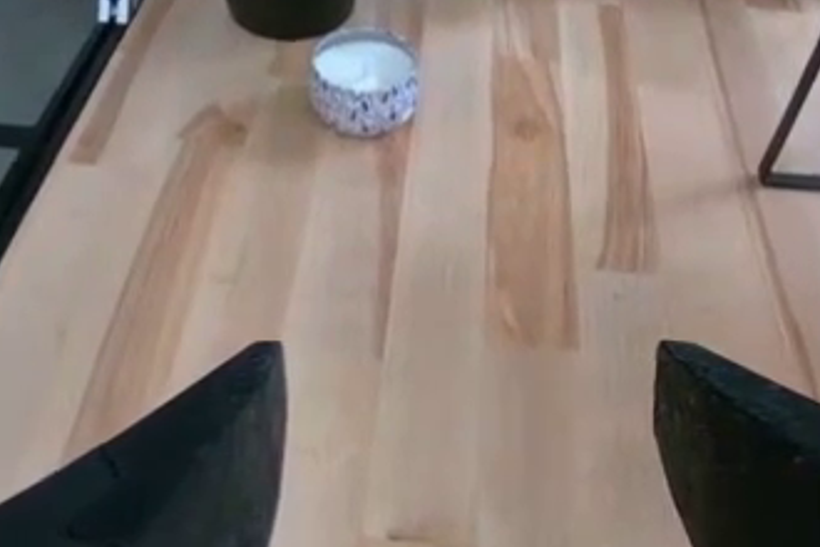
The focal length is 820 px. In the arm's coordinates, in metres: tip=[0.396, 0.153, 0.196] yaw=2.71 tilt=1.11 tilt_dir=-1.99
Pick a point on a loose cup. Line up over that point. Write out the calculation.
Loose cup: at (364, 78)
Spot straight below the gripper: below the picture
Offset right in the picture ≈ -0.039 m
Offset up in the picture ≈ 0.301 m
Picture right, in the arm's axes = (cos(yaw), sin(yaw)) = (cos(2.71), sin(2.71)) = (-0.908, 0.418)
Picture up, in the arm's axes = (-sin(yaw), cos(yaw)) = (-0.418, -0.908)
Move = offset right * picture right + offset up * picture up = -0.039 * (-0.908, 0.418) + 0.301 * (-0.418, -0.908) = (-0.090, -0.290) m
New position = tip + move = (0.396, 0.153) + (-0.090, -0.290) = (0.306, -0.137) m
Distance to move = sqrt((-0.090)^2 + (-0.290)^2) = 0.304 m
Lined up before moving (within 0.02 m)? 0.304 >= 0.02, so no
